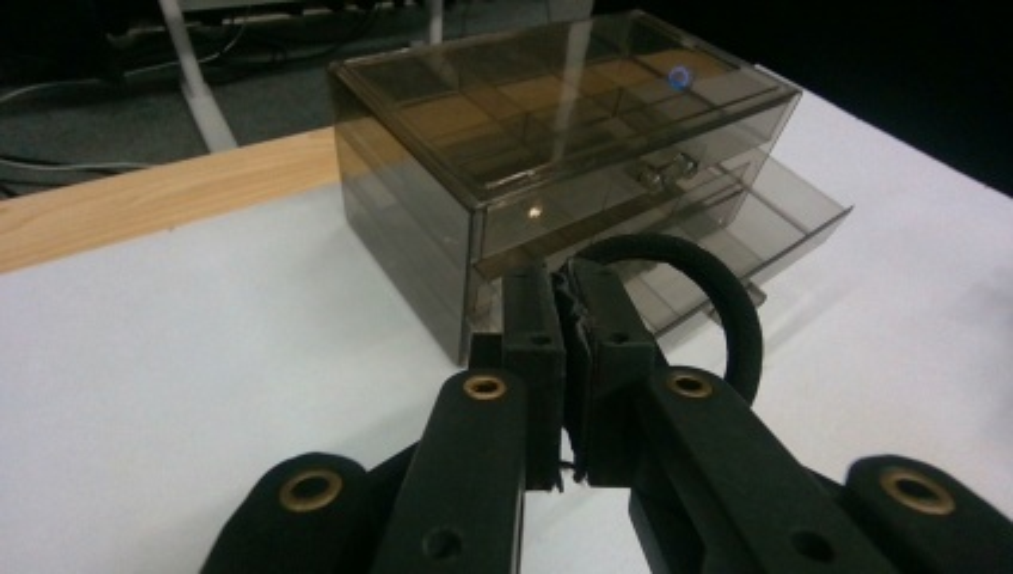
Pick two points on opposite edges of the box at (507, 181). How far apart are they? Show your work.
Physical size ≈ 27.2 cm
Endpoints: (352, 224), (794, 103)
Size in pixels = √((794 − 352)² + (224 − 103)²) = 458 px
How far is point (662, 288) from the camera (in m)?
0.324
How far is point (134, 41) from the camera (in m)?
1.719
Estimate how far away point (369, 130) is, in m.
0.243
